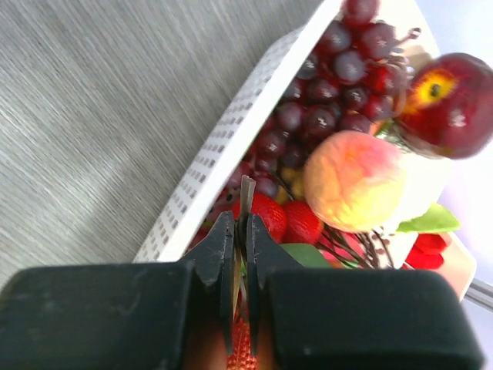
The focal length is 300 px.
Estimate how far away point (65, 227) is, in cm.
20.9
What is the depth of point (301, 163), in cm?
22.4
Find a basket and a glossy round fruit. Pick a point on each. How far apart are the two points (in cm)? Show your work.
Basket: pixel (168, 239), depth ≈ 17.3 cm
Glossy round fruit: pixel (348, 63), depth ≈ 17.9 cm
Gap in the image plane ≈ 14.8 cm
Depth gap = 17.9 − 17.3 = 0.6 cm
Distance = √(gap in the image plane² + depth gap²) = √(14.8² + 0.6²) = 14.8 cm
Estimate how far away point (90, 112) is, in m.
0.20
